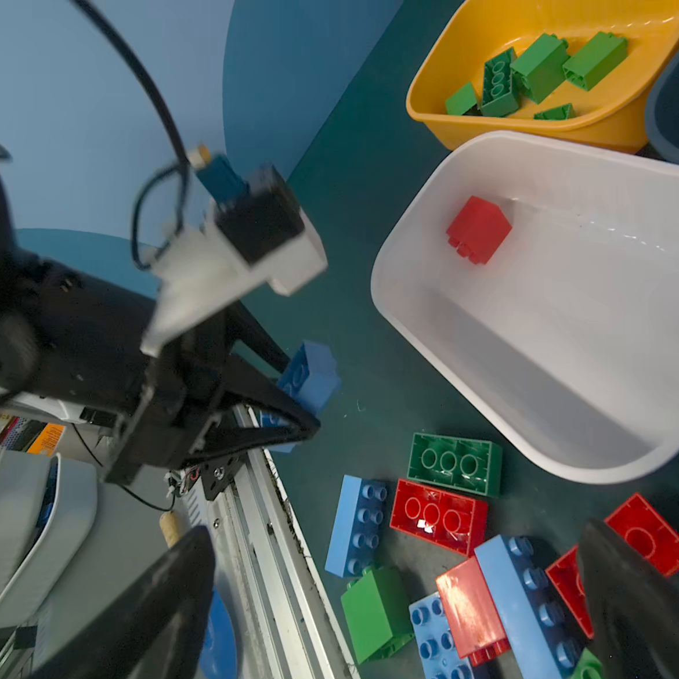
Slicing the image top to bottom at a point between the red block at (479, 228) and the long blue brick at (359, 516), would the red block at (479, 228) be in the left or right half? -> right
Which way should the red block at (479, 228) slide to get closer to the centre of the photo, left or right? -> left
